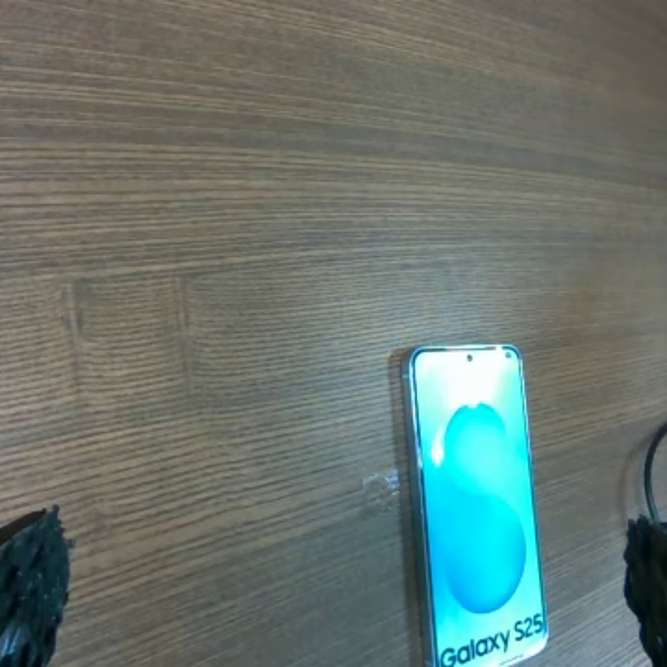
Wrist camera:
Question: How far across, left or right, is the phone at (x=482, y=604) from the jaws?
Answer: 5.5 cm to the right

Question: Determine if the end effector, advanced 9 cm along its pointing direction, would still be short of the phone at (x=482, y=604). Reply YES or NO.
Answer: YES

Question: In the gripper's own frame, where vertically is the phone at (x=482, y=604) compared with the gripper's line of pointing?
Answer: 15.1 cm down

